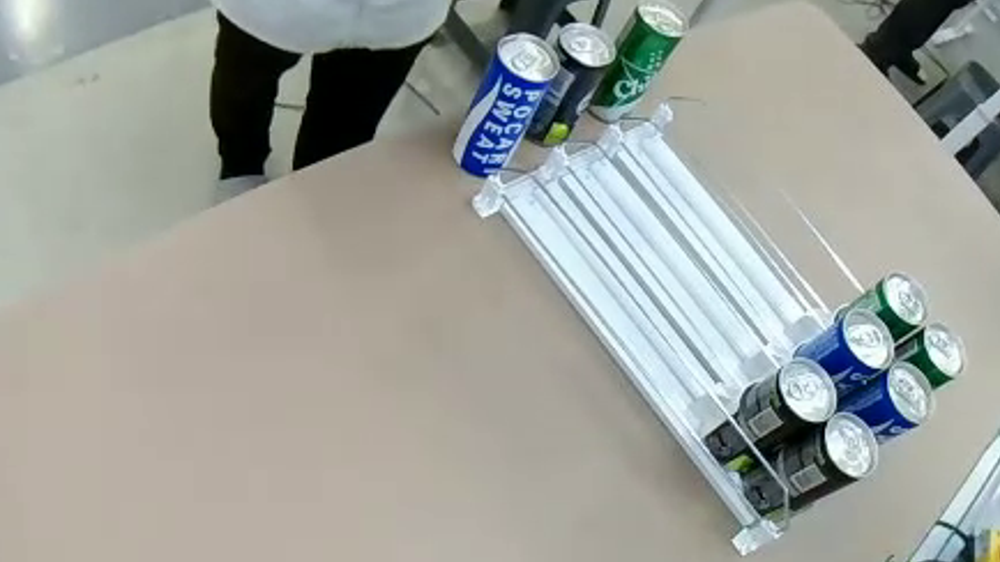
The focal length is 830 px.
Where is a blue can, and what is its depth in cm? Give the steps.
Pixel: (853, 348)
Endpoints: (829, 327), (876, 375)
Apparent size = √((876 − 829)² + (375 − 327)²) = 67 px
True size ≈ 5.3 cm
Depth = focal length × true size / apparent size = 830 × 5.3 / 67 = 65.7 cm
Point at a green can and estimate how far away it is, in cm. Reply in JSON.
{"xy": [899, 302], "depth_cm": 66.2}
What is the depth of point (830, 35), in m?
1.082
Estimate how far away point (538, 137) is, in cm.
75.6
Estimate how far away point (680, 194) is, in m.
0.803
